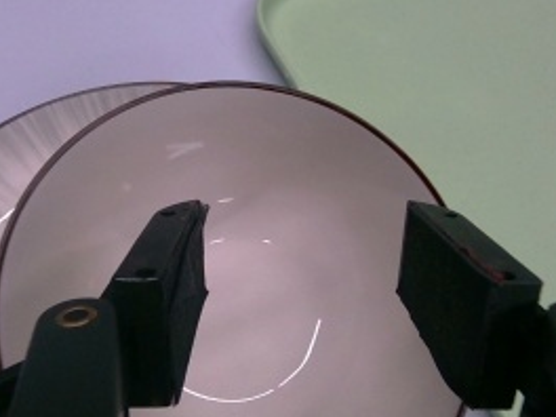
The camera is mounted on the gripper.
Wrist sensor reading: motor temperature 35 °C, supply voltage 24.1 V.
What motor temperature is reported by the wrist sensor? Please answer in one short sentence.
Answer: The reported motor temperature is 35 °C.
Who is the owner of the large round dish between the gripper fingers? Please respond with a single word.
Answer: Unknown
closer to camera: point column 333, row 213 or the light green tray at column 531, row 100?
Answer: point column 333, row 213
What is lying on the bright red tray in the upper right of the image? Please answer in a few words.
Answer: The tray is light green, not red.
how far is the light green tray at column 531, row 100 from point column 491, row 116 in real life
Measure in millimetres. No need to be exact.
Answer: 26
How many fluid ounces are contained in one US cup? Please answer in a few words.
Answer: Eight US fluid ounces.
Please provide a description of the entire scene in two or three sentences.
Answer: A large, round, pale pinkish dish with a dark rim lies between two black gripper fingers. Part of another dish with a streaked surface is visible at the left, and a light green tray occupies the upper right. The surface visible at the upper left is pale lavender.
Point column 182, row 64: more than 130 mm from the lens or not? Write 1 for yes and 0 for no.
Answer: 1
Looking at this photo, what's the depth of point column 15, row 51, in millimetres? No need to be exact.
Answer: 206
